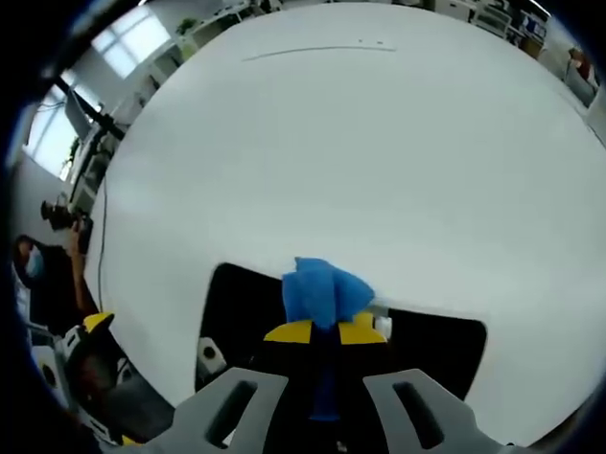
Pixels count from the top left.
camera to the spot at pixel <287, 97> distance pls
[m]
~0.222 meters
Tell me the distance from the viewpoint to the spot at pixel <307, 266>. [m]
~0.119 meters
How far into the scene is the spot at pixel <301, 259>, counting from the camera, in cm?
~12.6 centimeters
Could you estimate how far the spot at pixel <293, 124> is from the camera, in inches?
~7.9 inches
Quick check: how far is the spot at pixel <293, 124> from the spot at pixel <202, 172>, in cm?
~12.0 centimeters
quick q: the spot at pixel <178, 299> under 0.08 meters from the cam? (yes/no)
No
